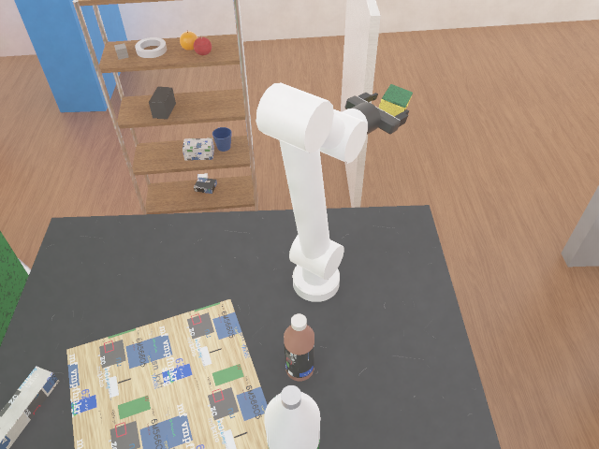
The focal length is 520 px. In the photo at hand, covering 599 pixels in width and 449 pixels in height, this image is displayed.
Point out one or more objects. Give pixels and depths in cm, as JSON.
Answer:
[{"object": "bottle", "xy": [299, 349], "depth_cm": 100.7}, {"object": "sponge", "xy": [395, 100], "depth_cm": 116.6}]

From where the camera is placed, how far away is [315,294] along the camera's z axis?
1216 mm

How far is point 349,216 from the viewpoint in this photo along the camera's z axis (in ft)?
4.698

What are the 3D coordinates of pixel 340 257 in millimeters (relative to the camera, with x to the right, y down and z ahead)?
(94, 76, 1197)

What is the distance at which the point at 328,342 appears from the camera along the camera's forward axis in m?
1.165

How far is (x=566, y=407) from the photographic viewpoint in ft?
6.656

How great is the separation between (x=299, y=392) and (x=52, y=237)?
0.938m

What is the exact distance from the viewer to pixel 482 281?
2.449 meters

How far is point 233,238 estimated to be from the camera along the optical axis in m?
1.382

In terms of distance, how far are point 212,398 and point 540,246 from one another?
206.4 cm

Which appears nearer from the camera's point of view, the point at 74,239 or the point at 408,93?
the point at 408,93

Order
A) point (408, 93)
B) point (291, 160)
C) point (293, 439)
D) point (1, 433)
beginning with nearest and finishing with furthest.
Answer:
1. point (293, 439)
2. point (291, 160)
3. point (1, 433)
4. point (408, 93)

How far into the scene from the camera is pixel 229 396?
108.0cm

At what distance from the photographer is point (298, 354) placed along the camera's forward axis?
1022 millimetres

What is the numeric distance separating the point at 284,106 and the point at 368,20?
1.391 m

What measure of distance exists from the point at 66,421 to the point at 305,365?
0.494m

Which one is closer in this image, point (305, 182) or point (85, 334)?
point (305, 182)

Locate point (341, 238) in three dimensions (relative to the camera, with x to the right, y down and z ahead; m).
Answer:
(0.110, 0.038, 1.376)
